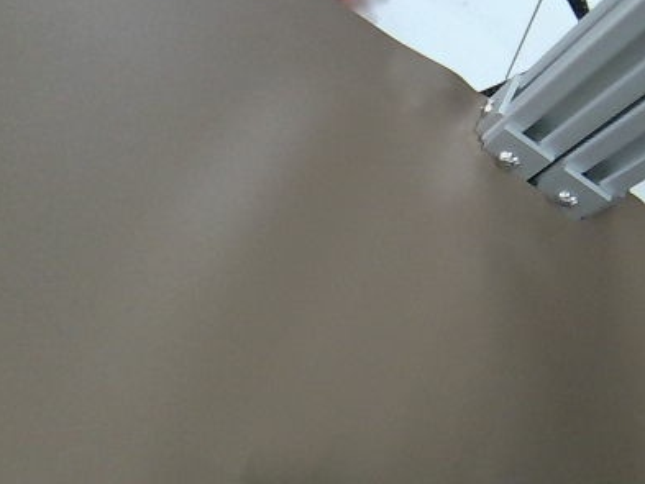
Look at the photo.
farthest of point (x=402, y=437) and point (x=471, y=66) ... Point (x=471, y=66)
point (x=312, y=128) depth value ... 32 cm
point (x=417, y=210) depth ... 32 cm
